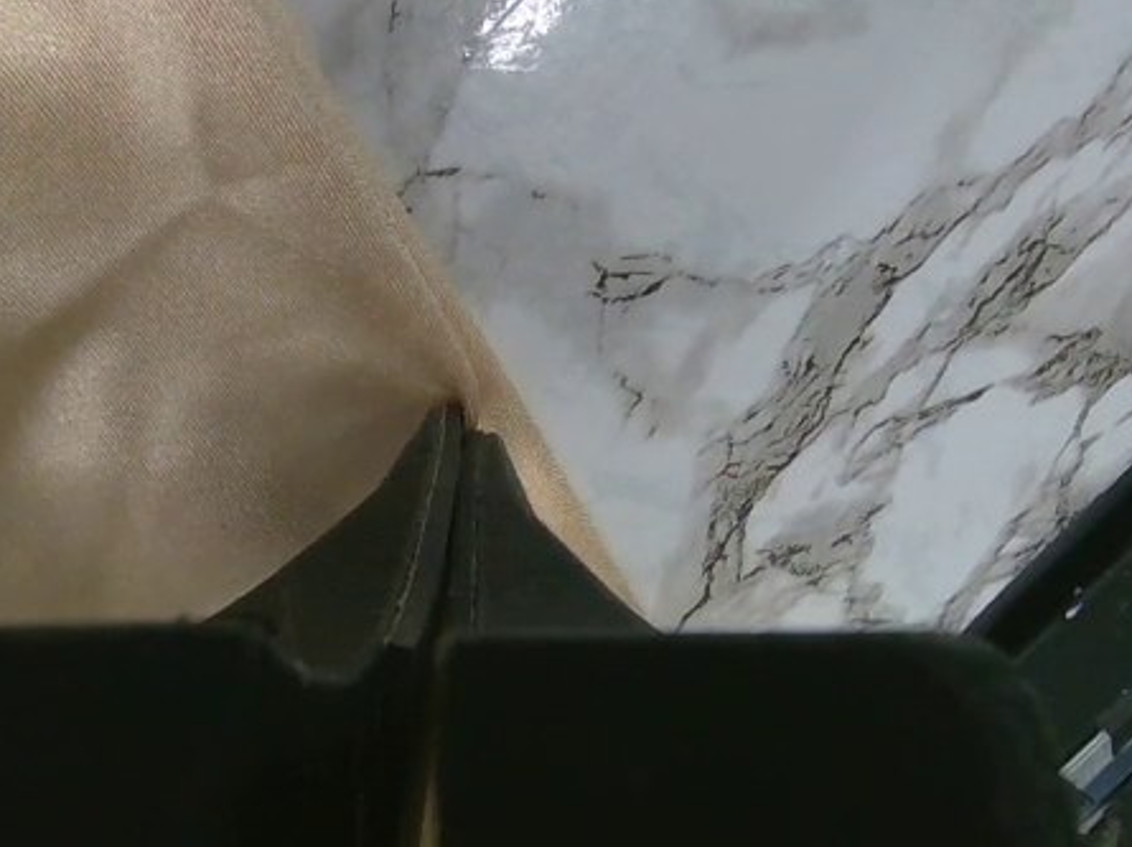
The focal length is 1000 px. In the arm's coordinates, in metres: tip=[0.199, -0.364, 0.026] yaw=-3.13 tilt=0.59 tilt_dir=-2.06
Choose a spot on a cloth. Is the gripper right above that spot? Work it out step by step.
Cloth: pixel (75, 316)
Going straight down, the gripper lands at: (451, 424)
Error right in the image ~ -0.053 m
Error up in the image ~ 0.024 m
Image right, in the arm's axes = (cos(yaw), sin(yaw)) = (cos(-3.13), sin(-3.13)) = (-1.000, -0.012)
Image up, in the arm's axes = (-sin(yaw), cos(yaw)) = (0.012, -1.000)
Move = error right * image right + error up * image up = -0.053 * (-1.000, -0.012) + 0.024 * (0.012, -1.000) = (0.053, -0.023) m
Target = tip + move = (0.199, -0.364) + (0.053, -0.023) = (0.252, -0.387) m
Distance to move = sqrt(0.053**2 + (-0.023)**2) = 0.058 m
Lined up (within 0.02 m)? 0.058 >= 0.02, so no
